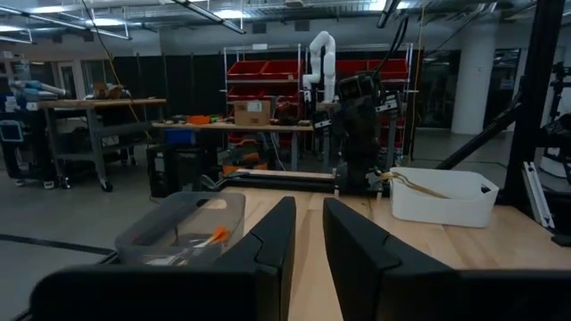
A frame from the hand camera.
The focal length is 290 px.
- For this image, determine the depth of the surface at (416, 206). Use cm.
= 58.6
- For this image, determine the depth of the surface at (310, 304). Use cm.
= 36.4
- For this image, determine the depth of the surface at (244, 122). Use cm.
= 290.9
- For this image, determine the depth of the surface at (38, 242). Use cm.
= 217.7
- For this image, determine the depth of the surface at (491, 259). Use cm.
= 46.1
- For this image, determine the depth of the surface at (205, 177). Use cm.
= 77.2
